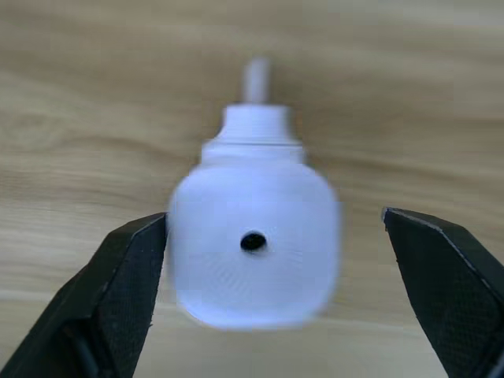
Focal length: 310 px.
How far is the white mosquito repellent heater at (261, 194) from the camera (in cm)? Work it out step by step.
True span ≈ 4.9 cm
Edges: (173, 194), (334, 194)
Span in pixels = 334 - 173 = 161 px
Depth = focal length · true span / span in pixels = 310 · 4.9 / 161 = 9.4 cm
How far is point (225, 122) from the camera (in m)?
0.105
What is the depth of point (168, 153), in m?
0.122
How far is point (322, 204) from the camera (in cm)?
9.4
